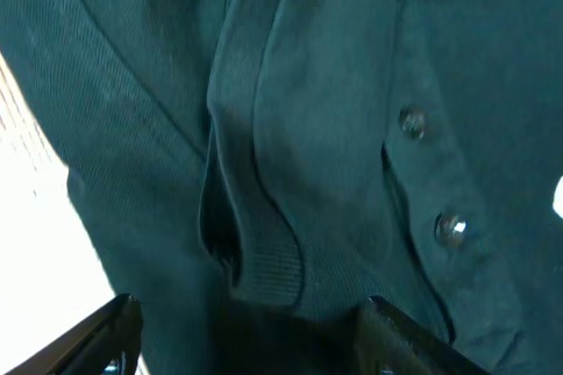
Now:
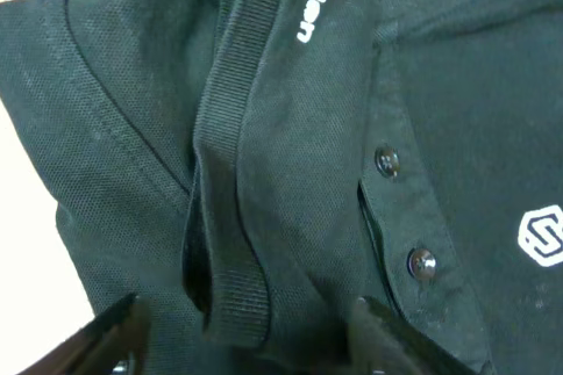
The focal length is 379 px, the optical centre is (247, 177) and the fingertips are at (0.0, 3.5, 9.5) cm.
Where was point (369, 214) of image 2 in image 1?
[394, 177]
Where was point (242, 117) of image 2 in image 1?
[258, 76]
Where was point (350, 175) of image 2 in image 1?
[373, 137]
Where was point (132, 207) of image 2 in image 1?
[144, 172]
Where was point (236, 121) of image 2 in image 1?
[252, 80]
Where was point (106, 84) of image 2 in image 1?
[113, 39]
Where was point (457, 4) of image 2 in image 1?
out of view
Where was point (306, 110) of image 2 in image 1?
[326, 68]
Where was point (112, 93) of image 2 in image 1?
[120, 49]
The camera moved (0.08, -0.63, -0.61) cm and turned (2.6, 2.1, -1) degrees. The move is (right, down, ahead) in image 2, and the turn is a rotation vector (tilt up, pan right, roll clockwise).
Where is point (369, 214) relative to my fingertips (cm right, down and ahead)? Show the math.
Same point in image 1: (394, 177)
Lens distortion: small
With the camera's turn undone = (394, 177) rotated by (-2.6, -2.1, 1) degrees = (378, 197)
Shift in y = 197 − 214 = -17 px
Pixels from centre = 197 − 177 = 20 px
Depth = (focal length × move down − pixels from centre × move ahead) / shift = (379 × (-0.63) − 20 × (-0.61)) / (-17) = (-238.77 − (-12.2)) / (-17) = -226.57 / (-17) = 13.3 cm
Right of the camera = (x − centre x) × depth / focal length = (369 − 247) × 13.3 / 379 = 4.3 cm
Down from the camera = (y − centre y) × depth / focal length = (214 − 177) × 13.3 / 379 = 1.3 cm
Offset = (right, down, depth) − fingertips = (4.3, 1.3, 13.3) − (0.0, 3.5, 9.5) = (4.3, -2.2, 3.8) cm
Is that point where the fingertips would close? no
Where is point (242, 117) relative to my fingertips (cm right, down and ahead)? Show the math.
Same point in image 1: (258, 76)
Lens distortion: small
With the camera's turn undone = (258, 76) rotated by (-2.6, -2.1, 1) degrees = (246, 94)
Shift in y = 94 − 117 = -23 px
Pixels from centre = 94 − 177 = -83 px
Depth = (focal length × move down − pixels from centre × move ahead) / shift = (379 × (-0.63) − (-83) × (-0.61)) / (-23) = (-238.77 − 50.63) / (-23) = -289.4 / (-23) = 12.6 cm
Right of the camera = (x − centre x) × depth / focal length = (242 − 247) × 12.6 / 379 = -0.2 cm
Down from the camera = (y − centre y) × depth / focal length = (117 − 177) × 12.6 / 379 = -2.0 cm
Offset = (right, down, depth) − fingertips = (-0.2, -2.0, 12.6) − (0.0, 3.5, 9.5) = (-0.2, -5.5, 3.1) cm
Is that point where the fingertips would close? no
